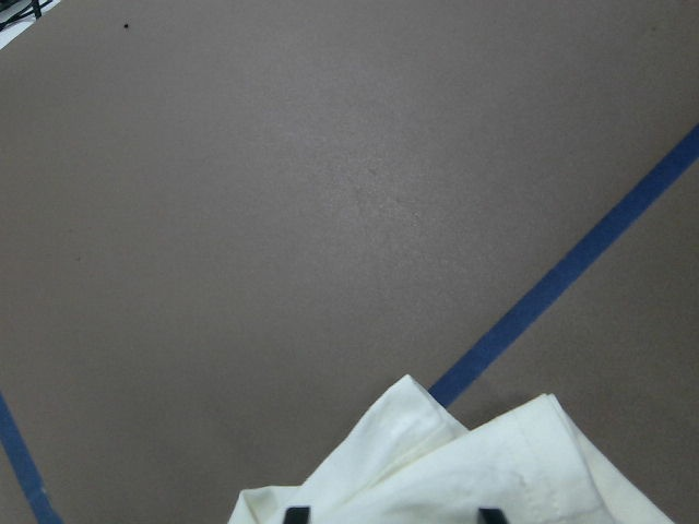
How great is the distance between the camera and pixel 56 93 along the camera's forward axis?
34.1cm

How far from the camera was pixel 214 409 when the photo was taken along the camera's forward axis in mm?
226

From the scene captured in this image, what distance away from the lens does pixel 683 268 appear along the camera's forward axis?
0.655ft

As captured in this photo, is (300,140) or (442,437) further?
(300,140)

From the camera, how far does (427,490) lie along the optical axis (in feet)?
0.591

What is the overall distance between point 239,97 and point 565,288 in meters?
0.208

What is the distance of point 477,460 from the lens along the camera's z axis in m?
0.180

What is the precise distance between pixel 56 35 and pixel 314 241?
0.279 m

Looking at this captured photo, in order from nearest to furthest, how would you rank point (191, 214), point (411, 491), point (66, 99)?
point (411, 491)
point (191, 214)
point (66, 99)

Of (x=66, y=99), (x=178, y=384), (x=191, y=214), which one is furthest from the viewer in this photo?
(x=66, y=99)

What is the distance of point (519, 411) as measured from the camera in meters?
0.184

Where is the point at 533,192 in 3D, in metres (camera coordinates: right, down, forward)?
(0.082, -0.031, 0.228)

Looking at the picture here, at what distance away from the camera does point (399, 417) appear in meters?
0.199

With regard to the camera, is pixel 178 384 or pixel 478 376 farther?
pixel 178 384

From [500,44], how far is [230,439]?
0.236m

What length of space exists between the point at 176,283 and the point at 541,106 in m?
0.201

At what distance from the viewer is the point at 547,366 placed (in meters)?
0.198

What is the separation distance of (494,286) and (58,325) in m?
0.222

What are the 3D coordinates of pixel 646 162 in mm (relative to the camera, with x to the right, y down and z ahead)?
(129, -43, 220)

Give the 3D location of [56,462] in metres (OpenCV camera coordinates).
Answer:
(-0.138, 0.094, 0.235)

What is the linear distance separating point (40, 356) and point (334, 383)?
6.28 inches

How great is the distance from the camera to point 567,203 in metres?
0.222
